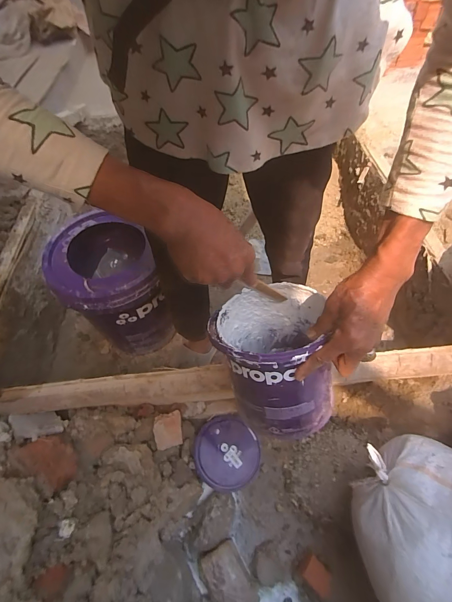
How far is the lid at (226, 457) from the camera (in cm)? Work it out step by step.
Endpoints: (226, 414), (226, 491)
Actual size ≈ 20.5 cm
Size in the image = 491 − 414 = 77 px
Focal length ≈ 290 px
Distance from the camera = focal length × actual size / size in the image = 290 × 20.5 / 77 = 77.2 cm
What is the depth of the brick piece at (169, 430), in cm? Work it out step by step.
Endpoints: (168, 413), (168, 449)
Actual size ≈ 8.8 cm
Size in the image = 449 − 413 = 36 px
Distance from the camera = focal length × actual size / size in the image = 290 × 8.8 / 36 = 70.9 cm
